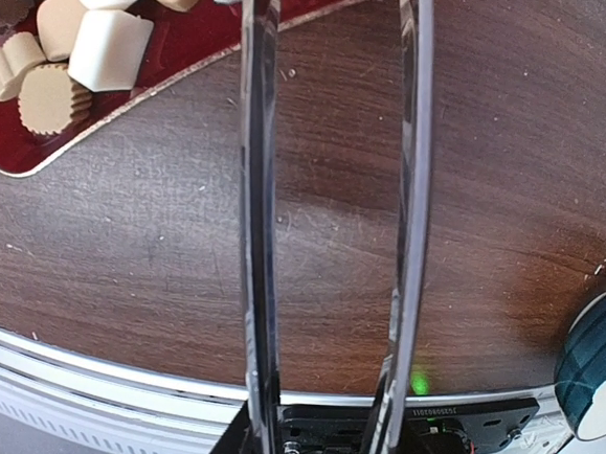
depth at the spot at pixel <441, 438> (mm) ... 191
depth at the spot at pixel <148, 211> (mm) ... 145
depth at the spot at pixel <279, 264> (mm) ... 157
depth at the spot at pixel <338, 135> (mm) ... 133
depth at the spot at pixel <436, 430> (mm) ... 197
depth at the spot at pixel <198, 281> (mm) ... 161
